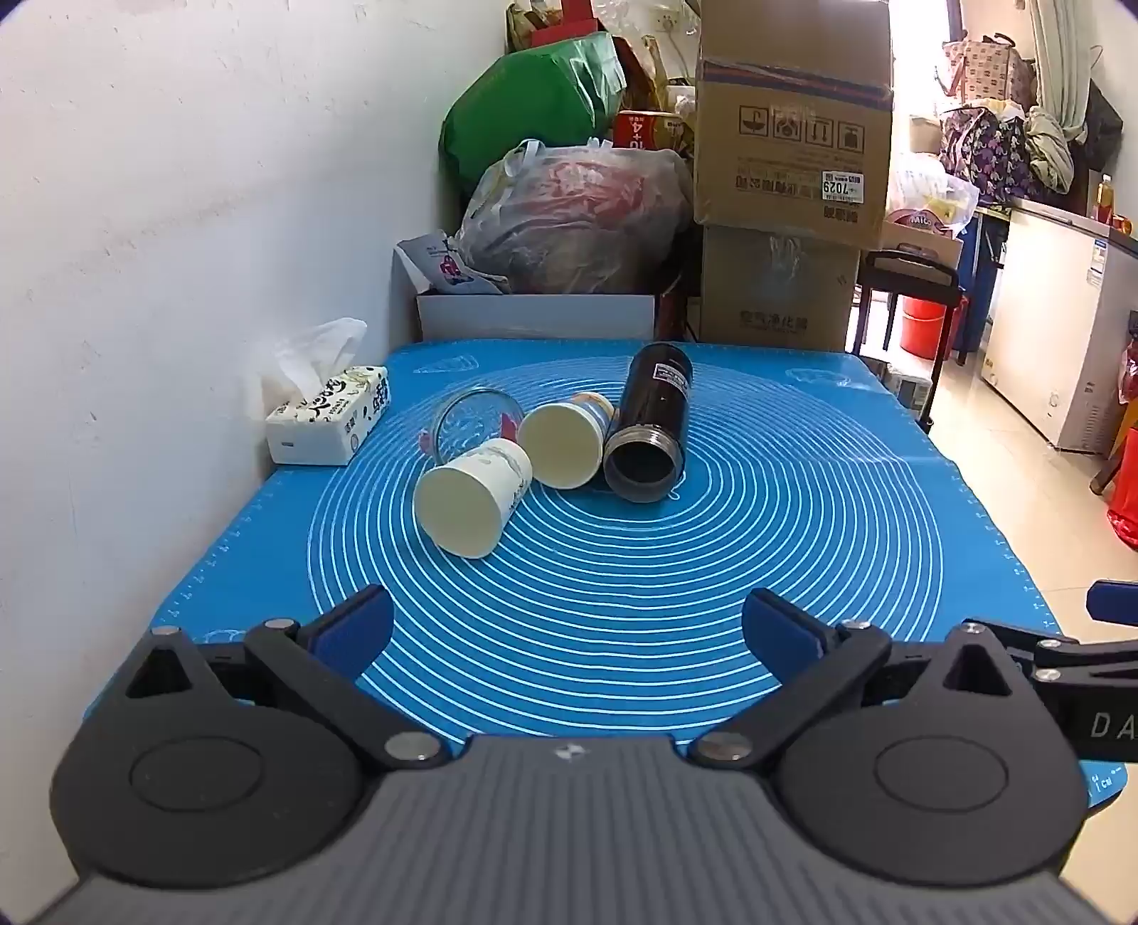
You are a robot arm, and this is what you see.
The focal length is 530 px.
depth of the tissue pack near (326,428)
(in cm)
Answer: Roughly 45.1 cm.
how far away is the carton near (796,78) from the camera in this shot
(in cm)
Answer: Roughly 48.7 cm.
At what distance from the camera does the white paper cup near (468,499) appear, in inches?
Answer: Roughly 13.5 in.
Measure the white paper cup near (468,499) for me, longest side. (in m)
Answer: Roughly 0.090 m.
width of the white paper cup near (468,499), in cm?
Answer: Roughly 6.1 cm.
